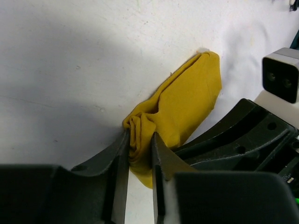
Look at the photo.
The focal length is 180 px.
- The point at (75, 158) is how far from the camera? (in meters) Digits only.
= 0.129
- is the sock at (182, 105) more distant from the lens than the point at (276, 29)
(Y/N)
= N.
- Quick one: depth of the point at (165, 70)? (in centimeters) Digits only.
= 16.5
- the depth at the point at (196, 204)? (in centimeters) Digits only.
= 3.2
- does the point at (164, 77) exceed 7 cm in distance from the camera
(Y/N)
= Y.
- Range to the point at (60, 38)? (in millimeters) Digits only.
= 99
